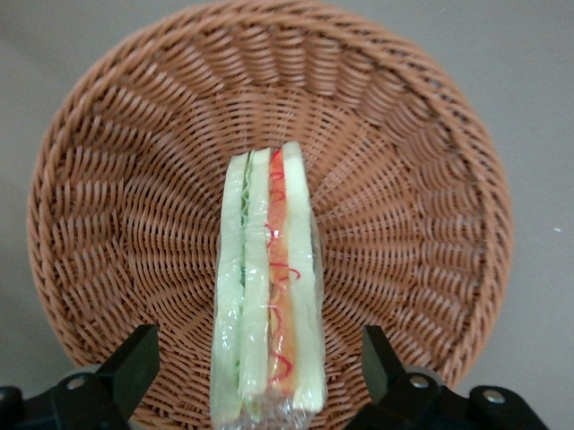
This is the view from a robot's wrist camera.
Query: Before grasping the pale triangular sandwich, what lateral and vertical alignment move is needed?
Result: right 0.1 cm / up 1.9 cm
Query: How should the TCP move vertically in its camera image, up or down, to point straight at the reddish-brown wicker basket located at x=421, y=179?
Result: up
Query: How much left-right adjustment before the fingers are lined up with the reddish-brown wicker basket?
Result: right 10.0 cm
